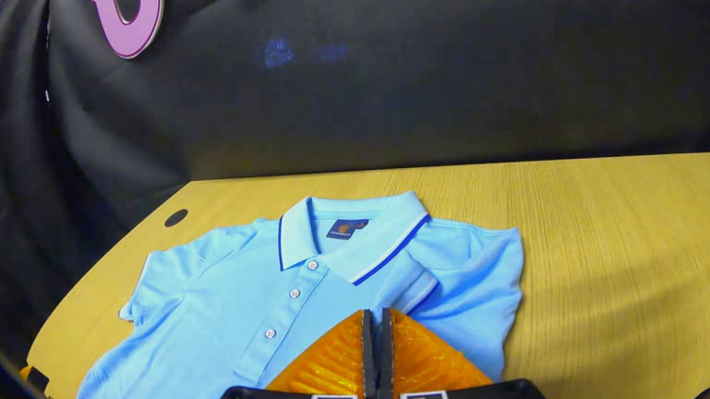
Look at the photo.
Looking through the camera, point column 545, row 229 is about 9.0 in away.
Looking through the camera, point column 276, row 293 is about 10.4 in away.
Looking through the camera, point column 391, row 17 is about 10.1 in away.
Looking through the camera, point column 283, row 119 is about 15.5 in away.
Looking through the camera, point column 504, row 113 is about 11.6 in away.
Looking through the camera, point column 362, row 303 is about 9.0 in away.
